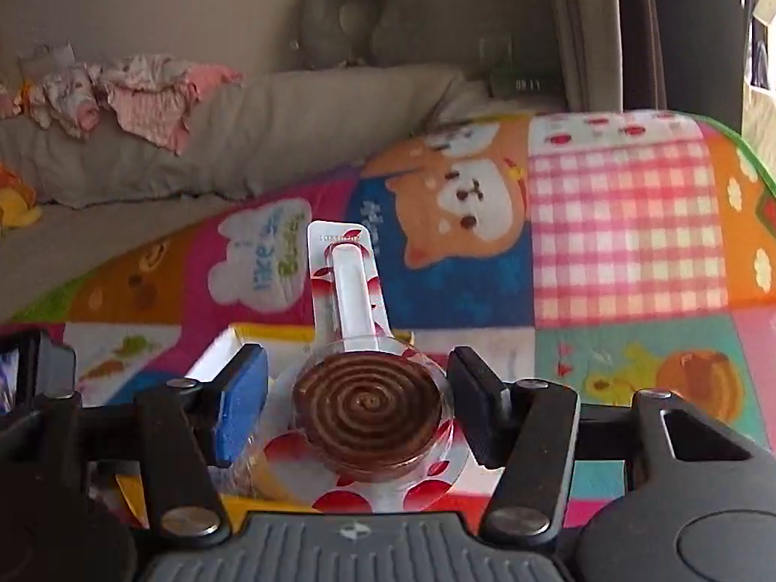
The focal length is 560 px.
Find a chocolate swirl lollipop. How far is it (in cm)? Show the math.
Pixel: (370, 411)
Opposite edges: (296, 416), (440, 416)
Apparent span = 440 - 296 = 144 px
Actual span ≈ 3.4 cm
Depth = focal length * actual span / apparent span = 560 * 3.4 / 144 = 13.2 cm
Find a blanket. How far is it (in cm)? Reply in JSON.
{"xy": [603, 255], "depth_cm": 50.8}
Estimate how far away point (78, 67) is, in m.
1.46
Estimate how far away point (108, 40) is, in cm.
160.8
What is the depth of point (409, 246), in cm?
57.3
